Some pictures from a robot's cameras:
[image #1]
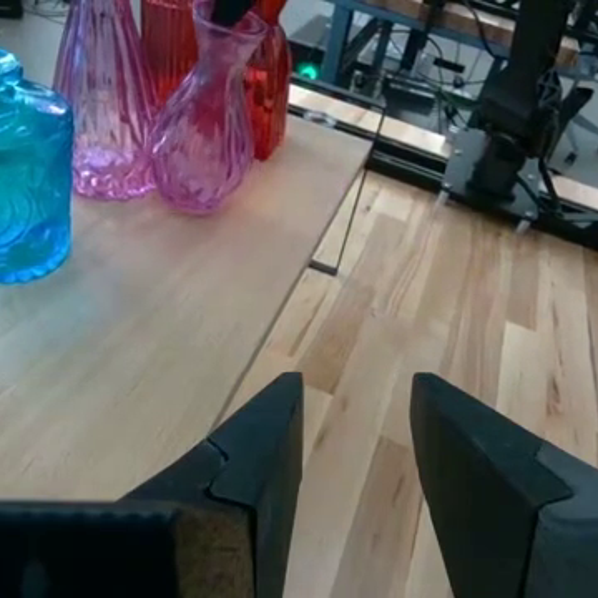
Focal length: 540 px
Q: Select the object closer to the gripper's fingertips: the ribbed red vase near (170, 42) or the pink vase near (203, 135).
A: pink vase
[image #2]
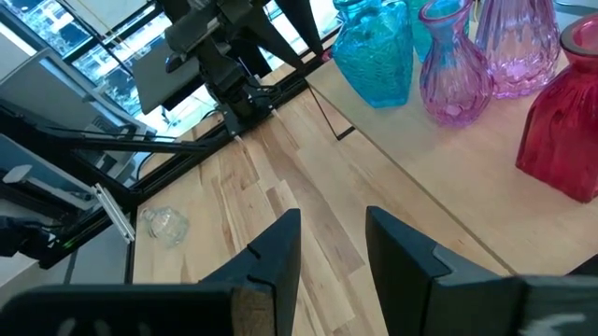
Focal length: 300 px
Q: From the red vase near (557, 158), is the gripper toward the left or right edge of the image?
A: left
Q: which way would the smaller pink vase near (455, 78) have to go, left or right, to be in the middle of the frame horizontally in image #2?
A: left
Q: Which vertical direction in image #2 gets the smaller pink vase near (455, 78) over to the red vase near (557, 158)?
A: down
